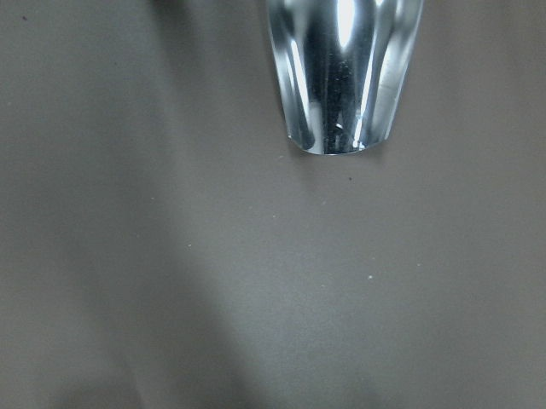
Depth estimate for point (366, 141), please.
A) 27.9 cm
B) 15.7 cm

A)

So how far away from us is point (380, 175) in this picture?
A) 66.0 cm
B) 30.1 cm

B)

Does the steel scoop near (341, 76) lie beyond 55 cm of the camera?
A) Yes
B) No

B)

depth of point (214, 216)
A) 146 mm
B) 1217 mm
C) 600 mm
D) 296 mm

D)

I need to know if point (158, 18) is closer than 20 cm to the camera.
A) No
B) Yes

A)

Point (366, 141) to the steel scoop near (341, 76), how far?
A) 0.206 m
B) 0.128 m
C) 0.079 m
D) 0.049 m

D)

